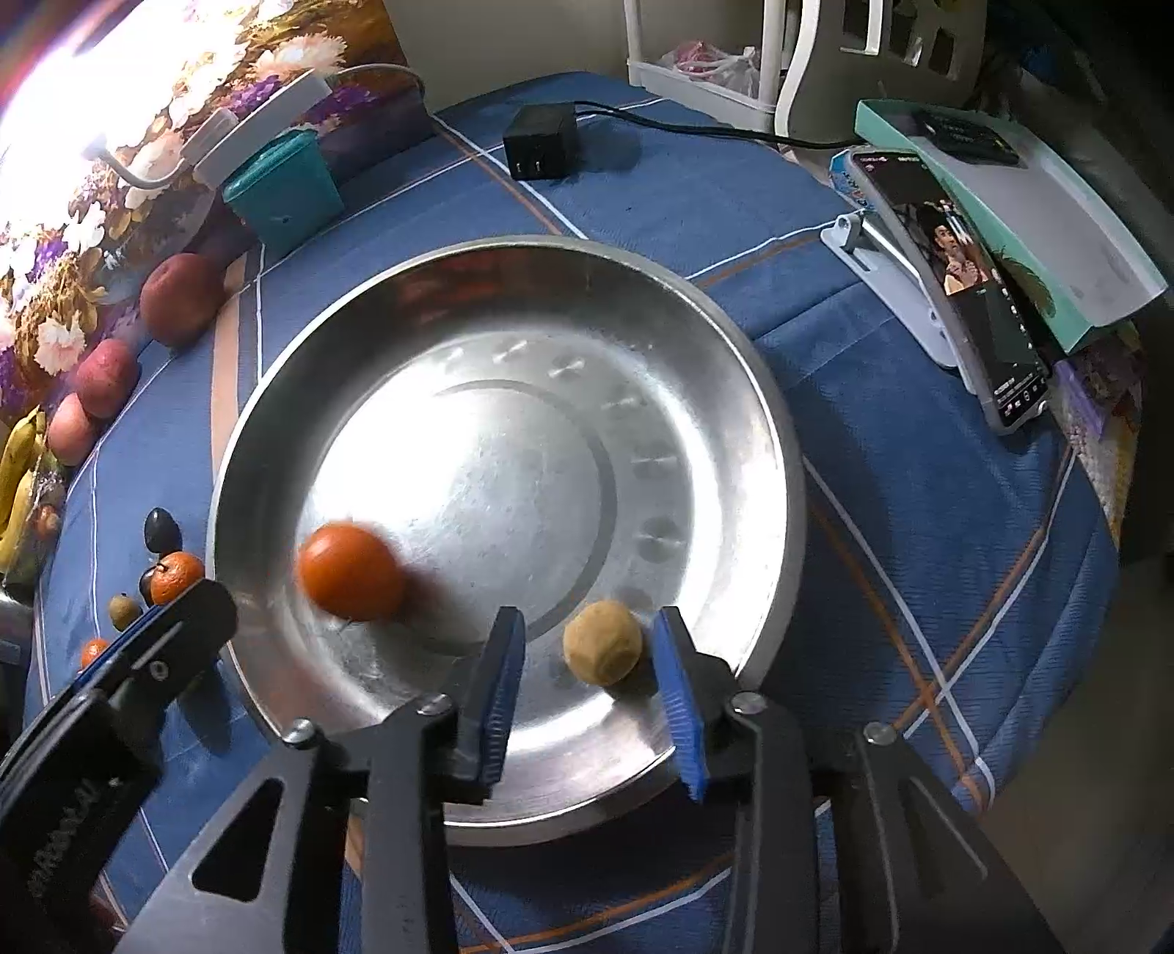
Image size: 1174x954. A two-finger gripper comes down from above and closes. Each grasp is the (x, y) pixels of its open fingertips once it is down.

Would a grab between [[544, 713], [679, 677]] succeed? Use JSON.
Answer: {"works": false, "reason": "slips"}

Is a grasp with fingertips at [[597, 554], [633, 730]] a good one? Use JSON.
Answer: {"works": false, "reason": "blocked"}

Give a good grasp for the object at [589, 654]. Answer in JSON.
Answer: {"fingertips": [[578, 713], [630, 574]]}

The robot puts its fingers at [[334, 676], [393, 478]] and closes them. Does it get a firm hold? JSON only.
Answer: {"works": true}

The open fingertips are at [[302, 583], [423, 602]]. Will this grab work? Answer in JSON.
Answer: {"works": true}

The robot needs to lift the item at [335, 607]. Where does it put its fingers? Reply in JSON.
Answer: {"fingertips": [[342, 646], [383, 508]]}

